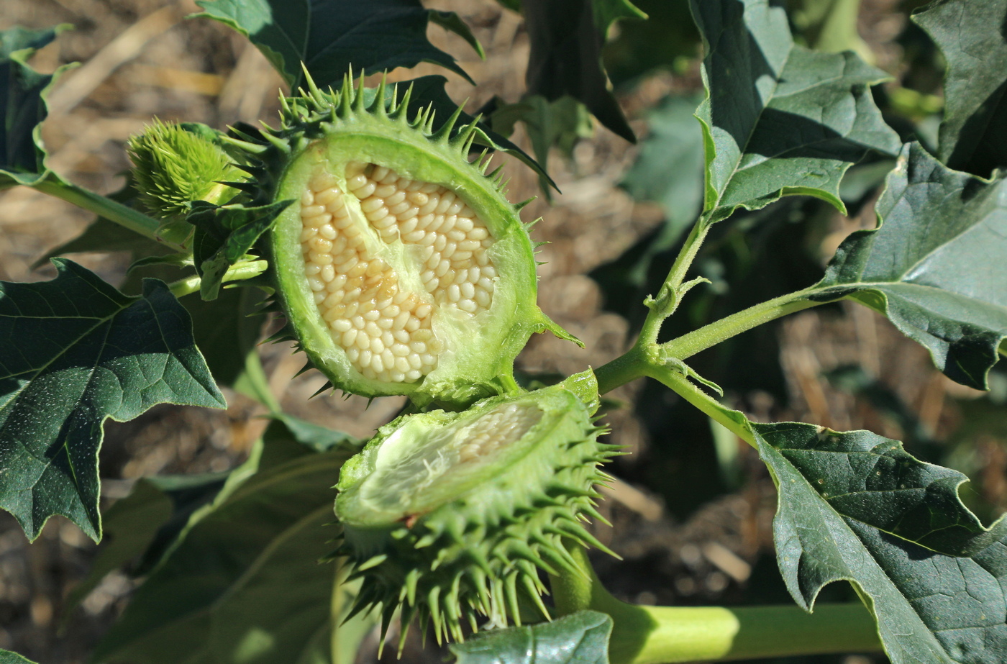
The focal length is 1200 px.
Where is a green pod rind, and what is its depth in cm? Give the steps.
Pixel: (414, 159)
Edge pixels: (299, 98), (505, 392)
Span in pixels = sqrt((505 - 299)**2 + (392 - 98)**2) = 359 px
Actual span ~ 4.5 cm
Distance from the camera = focal length * actual span / span in pixels = 1200 * 4.5 / 359 = 15.0 cm
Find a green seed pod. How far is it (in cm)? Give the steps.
Pixel: (395, 247)
Edge pixels: (302, 93), (486, 395)
Span in pixels = sqrt((486 - 302)**2 + (395 - 93)**2) = 354 px
Actual span ~ 4.6 cm
Distance from the camera = focal length * actual span / span in pixels = 1200 * 4.6 / 354 = 15.6 cm
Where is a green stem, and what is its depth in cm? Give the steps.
Pixel: (737, 324)
Edge pixels: (662, 354), (812, 291)
Span in pixels = sqrt((812 - 662)**2 + (354 - 291)**2) = 163 px
Actual span ~ 2.3 cm
Distance from the camera = focal length * actual span / span in pixels = 1200 * 2.3 / 163 = 16.9 cm
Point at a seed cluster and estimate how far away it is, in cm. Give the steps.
Pixel: (375, 283)
Edge pixels: (355, 162), (428, 372)
Span in pixels = sqrt((428 - 355)**2 + (372 - 162)**2) = 222 px
Actual span ~ 2.9 cm
Distance from the camera = focal length * actual span / span in pixels = 1200 * 2.9 / 222 = 15.7 cm
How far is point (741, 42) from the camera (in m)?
0.182
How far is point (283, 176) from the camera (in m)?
0.146
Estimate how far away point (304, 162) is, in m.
0.146
